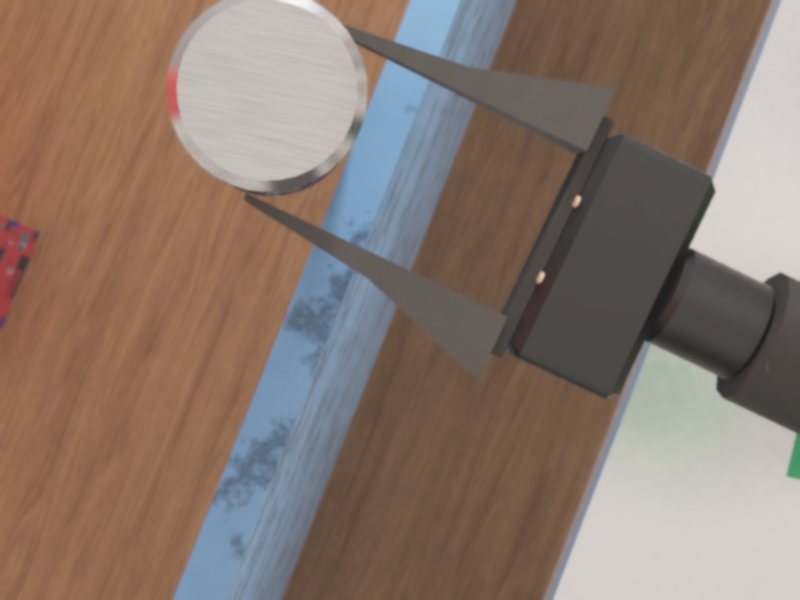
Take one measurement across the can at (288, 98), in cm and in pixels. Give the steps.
Actual size ≈ 7.3 cm
Opposite edges: (167, 98), (367, 98)
Apparent size = 367 - 167 = 200 px
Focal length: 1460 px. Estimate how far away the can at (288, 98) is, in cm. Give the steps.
Depth = focal length * actual size / apparent size = 1460 * 7.3 / 200 = 53.3 cm
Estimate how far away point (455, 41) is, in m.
0.718
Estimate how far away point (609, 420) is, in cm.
159.2
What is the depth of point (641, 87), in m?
1.614
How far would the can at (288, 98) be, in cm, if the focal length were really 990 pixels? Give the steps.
Depth = focal length * actual size / apparent size = 990 * 7.3 / 200 = 36.1 cm
